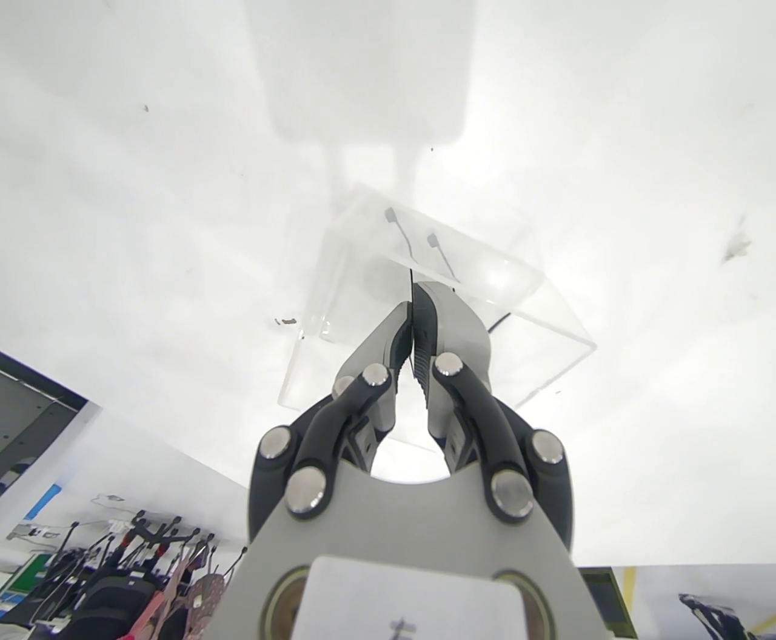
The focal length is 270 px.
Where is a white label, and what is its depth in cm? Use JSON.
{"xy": [351, 599], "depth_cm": 4.3}
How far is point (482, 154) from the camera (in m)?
0.10
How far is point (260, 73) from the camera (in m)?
0.09
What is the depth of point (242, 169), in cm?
10.4
